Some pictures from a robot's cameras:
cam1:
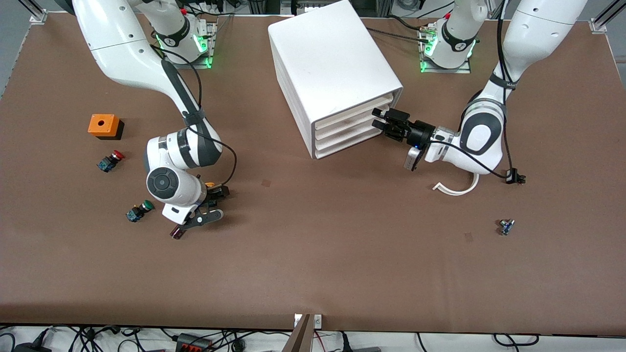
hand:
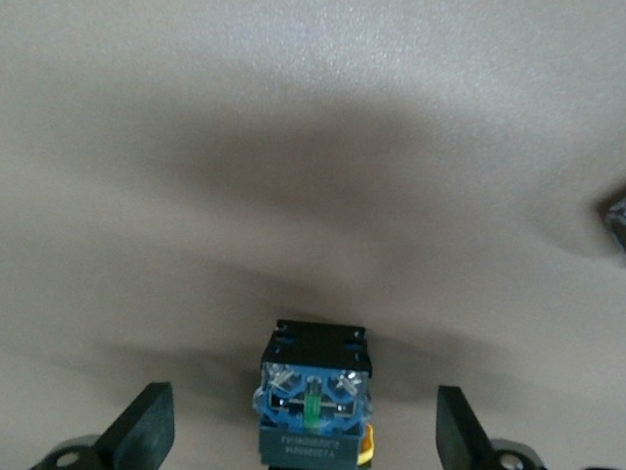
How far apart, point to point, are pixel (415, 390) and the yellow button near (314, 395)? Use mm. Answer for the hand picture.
48mm.
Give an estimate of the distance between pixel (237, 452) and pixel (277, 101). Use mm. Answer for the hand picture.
135mm.
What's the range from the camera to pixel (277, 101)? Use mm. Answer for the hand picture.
142mm.
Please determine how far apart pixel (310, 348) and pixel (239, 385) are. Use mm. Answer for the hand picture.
43mm.
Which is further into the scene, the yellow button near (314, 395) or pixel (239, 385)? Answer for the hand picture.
Pixel (239, 385).
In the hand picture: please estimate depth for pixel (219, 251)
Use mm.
157mm.
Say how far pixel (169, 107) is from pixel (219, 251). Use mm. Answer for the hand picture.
50mm.
